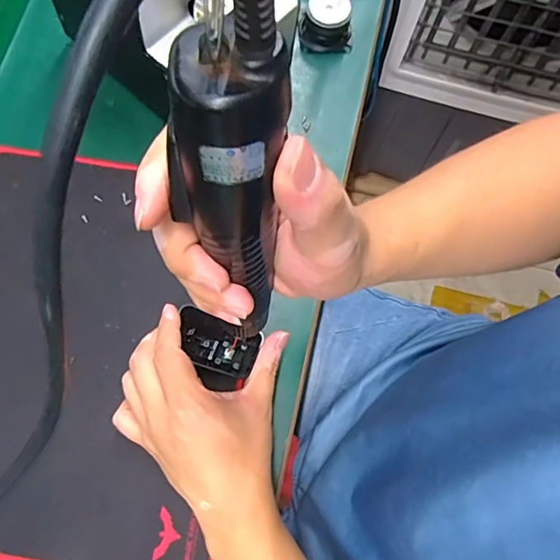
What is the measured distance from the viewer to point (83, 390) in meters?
0.388

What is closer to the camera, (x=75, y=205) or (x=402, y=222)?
(x=402, y=222)

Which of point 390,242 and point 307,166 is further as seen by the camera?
point 390,242

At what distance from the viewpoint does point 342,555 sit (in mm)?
393

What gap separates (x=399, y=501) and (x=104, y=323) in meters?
0.267

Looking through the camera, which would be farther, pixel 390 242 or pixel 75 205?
pixel 75 205

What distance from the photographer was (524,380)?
11.71 inches

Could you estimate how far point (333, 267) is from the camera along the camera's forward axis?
0.232 m

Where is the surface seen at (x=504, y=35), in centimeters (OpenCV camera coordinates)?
(34.3, -37.0, 85.2)

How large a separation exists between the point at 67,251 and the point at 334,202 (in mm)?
307

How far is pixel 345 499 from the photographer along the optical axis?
417 millimetres

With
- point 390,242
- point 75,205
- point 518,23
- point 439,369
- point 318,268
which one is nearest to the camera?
point 318,268

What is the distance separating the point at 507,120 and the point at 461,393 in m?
0.746

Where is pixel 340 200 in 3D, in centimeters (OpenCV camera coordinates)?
(2.3, -3.0, 20.1)

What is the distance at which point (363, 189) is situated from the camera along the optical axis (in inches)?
48.81

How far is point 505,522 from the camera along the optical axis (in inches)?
9.99

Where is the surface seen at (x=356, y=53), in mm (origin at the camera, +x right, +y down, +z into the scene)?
(73, -219, 530)

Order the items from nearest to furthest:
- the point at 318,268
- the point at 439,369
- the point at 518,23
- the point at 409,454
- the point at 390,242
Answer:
the point at 318,268 → the point at 390,242 → the point at 409,454 → the point at 439,369 → the point at 518,23

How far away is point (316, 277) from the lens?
0.786 feet

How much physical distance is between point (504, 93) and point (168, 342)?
0.801m

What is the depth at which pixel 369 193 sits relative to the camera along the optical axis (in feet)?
4.087

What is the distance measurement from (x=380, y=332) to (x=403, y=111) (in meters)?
0.588

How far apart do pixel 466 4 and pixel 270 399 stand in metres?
0.746
